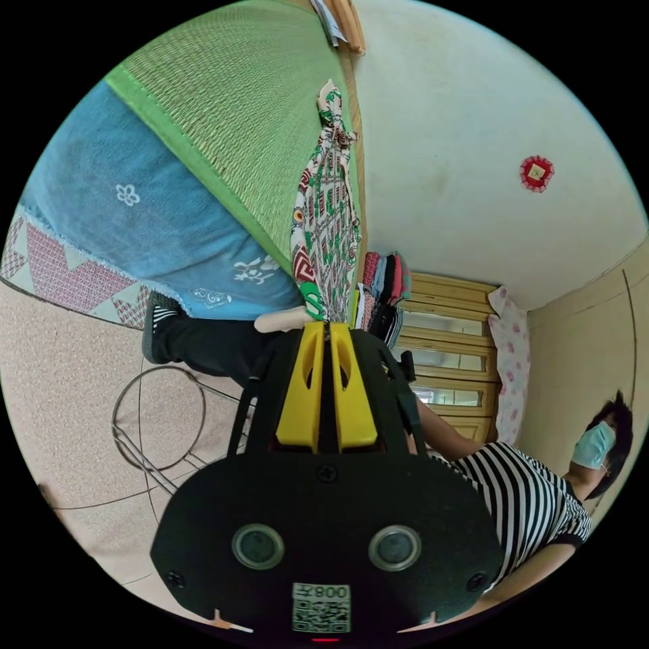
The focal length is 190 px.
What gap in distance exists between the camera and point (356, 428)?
65 mm

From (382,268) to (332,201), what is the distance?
121.6 centimetres

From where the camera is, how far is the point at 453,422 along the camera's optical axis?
1.585m

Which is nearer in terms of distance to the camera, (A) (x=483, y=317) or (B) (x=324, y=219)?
(B) (x=324, y=219)

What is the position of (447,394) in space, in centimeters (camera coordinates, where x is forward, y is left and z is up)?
(168.7, -125.8, -65.6)

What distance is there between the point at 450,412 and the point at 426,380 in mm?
450

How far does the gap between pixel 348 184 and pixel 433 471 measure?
73.8cm

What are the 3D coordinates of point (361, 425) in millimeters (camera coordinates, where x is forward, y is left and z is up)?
(66, -13, -35)

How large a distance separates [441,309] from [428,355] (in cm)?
48.3

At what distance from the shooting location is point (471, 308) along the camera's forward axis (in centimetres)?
166.3

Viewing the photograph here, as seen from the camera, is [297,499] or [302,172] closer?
[297,499]

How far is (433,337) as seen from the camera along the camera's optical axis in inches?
69.52

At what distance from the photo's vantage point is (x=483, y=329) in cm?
164.9

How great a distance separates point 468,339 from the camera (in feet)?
5.554

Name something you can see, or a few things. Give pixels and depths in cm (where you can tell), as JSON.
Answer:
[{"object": "blue sheet", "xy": [135, 196]}, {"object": "garment", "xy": [325, 222], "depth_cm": 37.2}, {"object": "striped shirt", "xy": [526, 501]}, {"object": "wooden cabinet", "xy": [445, 337], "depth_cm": 174.5}]

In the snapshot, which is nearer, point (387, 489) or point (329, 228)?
point (387, 489)

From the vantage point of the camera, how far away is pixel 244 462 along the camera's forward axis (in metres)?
0.048

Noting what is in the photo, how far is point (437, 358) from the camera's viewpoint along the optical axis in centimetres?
175.0
